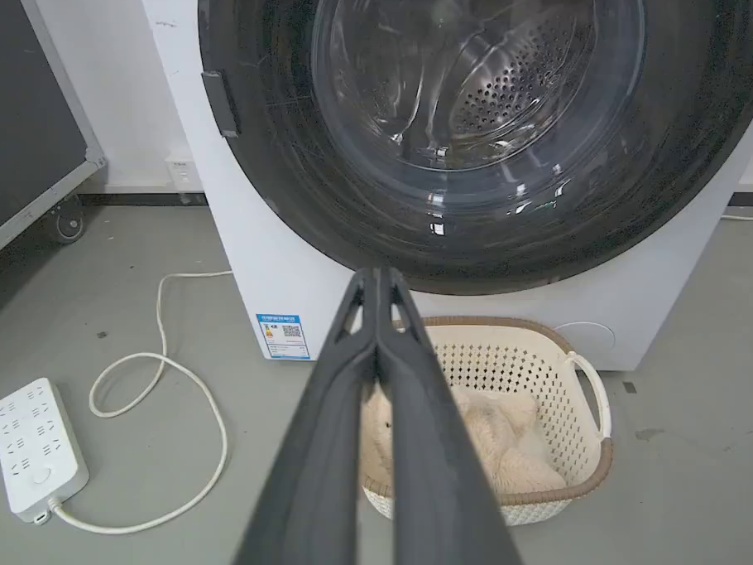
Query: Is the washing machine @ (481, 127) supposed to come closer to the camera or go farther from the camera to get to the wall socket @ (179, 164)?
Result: farther
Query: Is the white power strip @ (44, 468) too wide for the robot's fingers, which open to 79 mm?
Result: yes
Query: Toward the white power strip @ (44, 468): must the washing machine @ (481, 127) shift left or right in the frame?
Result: left
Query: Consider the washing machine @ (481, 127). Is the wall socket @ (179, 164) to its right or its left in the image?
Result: left
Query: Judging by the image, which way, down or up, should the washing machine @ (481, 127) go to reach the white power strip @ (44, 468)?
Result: down
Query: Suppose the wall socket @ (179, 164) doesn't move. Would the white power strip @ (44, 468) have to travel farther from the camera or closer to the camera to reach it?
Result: farther
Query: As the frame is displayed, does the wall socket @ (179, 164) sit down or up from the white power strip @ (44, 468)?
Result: up
